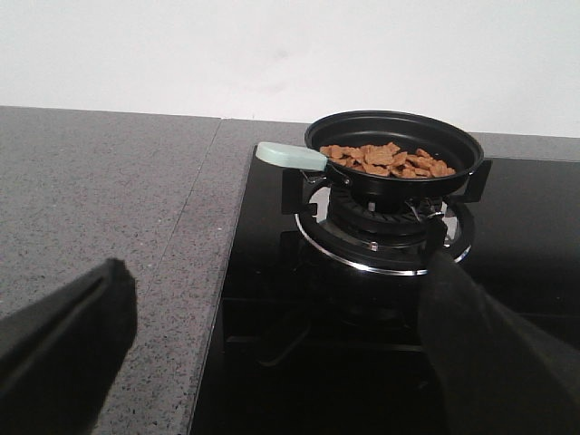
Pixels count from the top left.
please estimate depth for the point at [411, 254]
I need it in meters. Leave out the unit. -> 0.394
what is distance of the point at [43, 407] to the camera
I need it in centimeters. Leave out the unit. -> 7.0
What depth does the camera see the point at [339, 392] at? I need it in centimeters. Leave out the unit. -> 28.9
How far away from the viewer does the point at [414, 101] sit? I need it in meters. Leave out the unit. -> 0.673
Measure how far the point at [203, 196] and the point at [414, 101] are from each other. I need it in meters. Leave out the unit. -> 0.365
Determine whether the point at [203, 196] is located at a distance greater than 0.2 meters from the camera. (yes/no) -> yes
